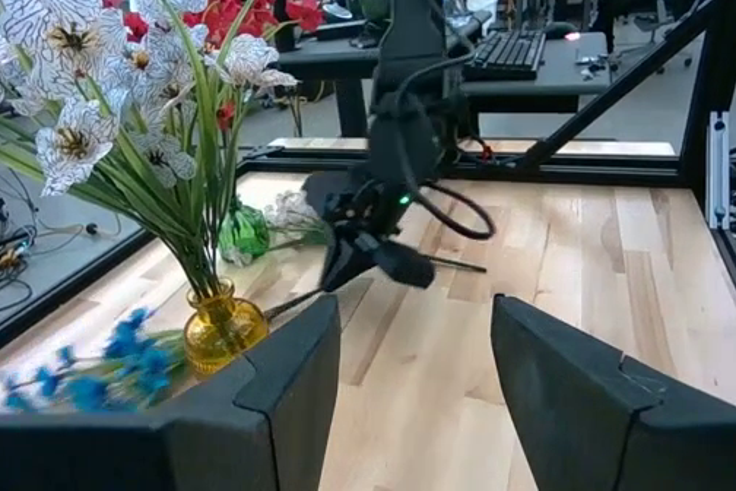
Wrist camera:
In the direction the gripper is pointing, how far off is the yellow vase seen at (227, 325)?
19.8cm from the fingertips.
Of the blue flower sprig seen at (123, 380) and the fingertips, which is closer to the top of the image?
The fingertips are nearer the top of the image than the blue flower sprig seen at (123, 380).
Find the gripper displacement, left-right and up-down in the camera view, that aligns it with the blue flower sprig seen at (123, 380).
Shift it 24.4cm to the left and 22.1cm down.
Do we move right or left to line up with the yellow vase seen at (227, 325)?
For the yellow vase seen at (227, 325), it's left.
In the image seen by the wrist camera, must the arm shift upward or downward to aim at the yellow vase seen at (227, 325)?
Down from the camera's view.
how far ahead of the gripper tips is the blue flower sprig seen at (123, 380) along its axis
26.4cm along the approach axis.
